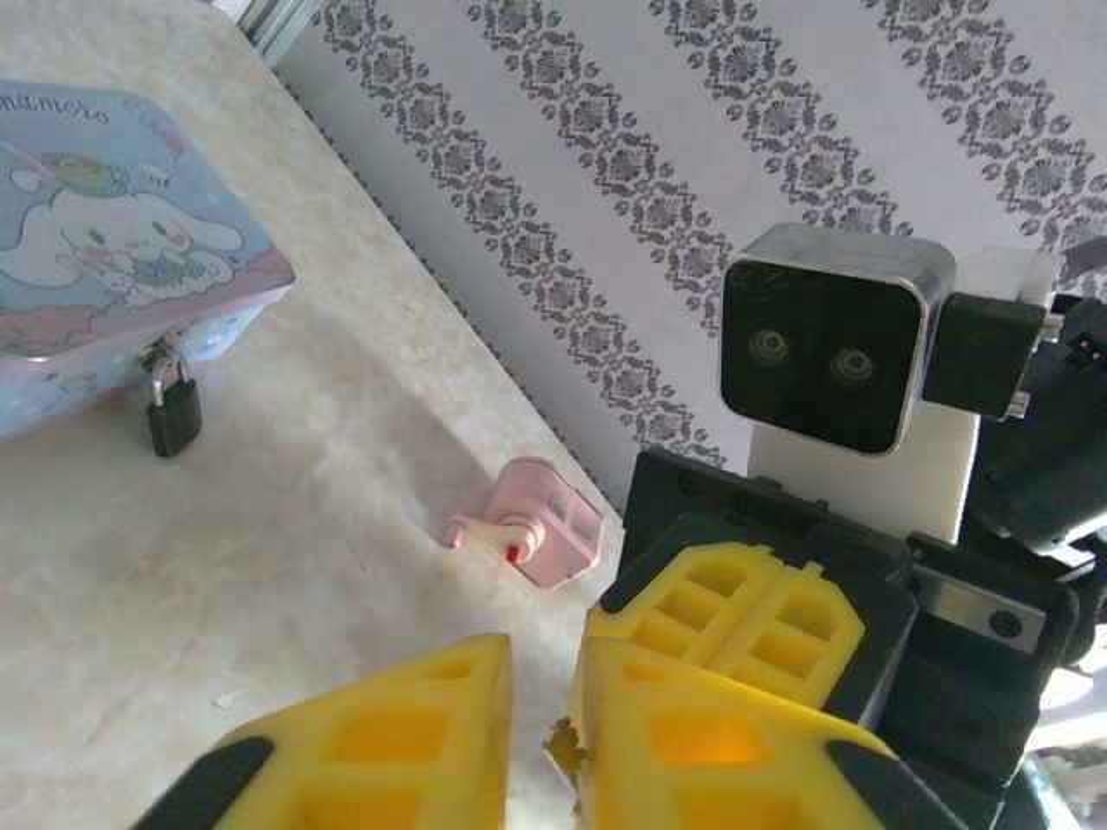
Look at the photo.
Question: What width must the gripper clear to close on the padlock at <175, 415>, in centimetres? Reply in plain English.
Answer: Close to 2.5 centimeters.

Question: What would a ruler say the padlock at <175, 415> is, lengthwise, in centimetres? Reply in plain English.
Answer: Roughly 5.1 centimeters.

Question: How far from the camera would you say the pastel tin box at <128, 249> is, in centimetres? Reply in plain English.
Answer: 29.6 centimeters.

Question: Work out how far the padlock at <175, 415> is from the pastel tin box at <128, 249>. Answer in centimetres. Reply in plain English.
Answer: About 8.1 centimeters, straight-line.

